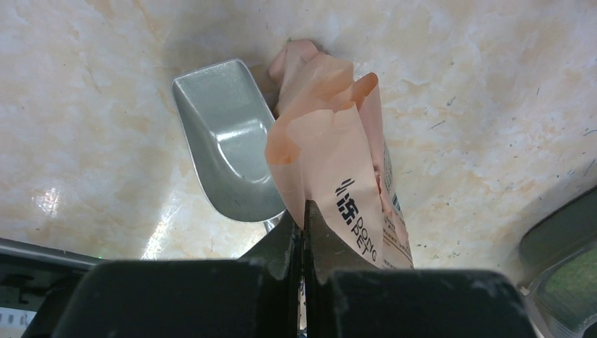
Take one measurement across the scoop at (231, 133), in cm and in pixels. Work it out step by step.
True span ≈ 13.8 cm
Edges: (212, 65), (257, 221)
Span in the image = √((257 - 212)² + (221 - 65)²) = 162 px
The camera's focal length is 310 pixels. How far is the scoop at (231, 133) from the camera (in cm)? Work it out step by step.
Distance = focal length × true span / span in the image = 310 × 13.8 / 162 = 26.4 cm
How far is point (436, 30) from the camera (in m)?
0.248
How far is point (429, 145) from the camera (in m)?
0.309
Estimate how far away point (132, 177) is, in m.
0.277
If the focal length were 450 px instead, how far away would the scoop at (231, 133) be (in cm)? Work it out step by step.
Distance = focal length × true span / span in the image = 450 × 13.8 / 162 = 38.3 cm
